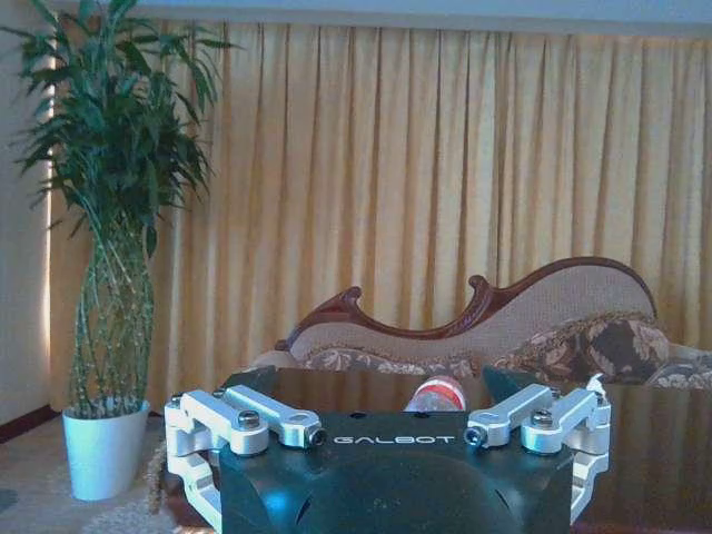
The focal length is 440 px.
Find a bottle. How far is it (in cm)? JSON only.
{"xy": [441, 394], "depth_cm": 50.8}
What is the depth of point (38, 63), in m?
2.032
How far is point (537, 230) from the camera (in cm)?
252.1
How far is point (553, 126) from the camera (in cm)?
249.1
